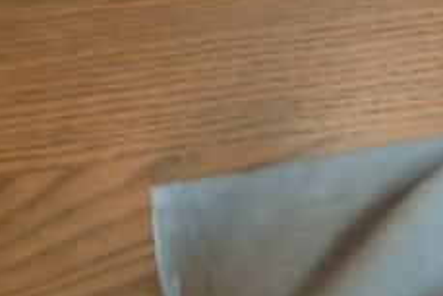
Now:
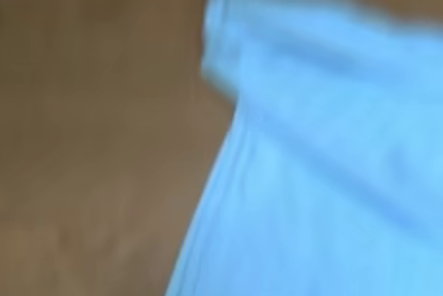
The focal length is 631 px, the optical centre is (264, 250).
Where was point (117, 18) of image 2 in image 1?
out of view
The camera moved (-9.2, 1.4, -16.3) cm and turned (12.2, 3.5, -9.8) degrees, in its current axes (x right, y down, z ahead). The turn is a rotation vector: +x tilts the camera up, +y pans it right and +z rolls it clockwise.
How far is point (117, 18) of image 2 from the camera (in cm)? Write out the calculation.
Same point in image 1: out of view, so can't triangulate
Depth by eye ~ 49.7 cm
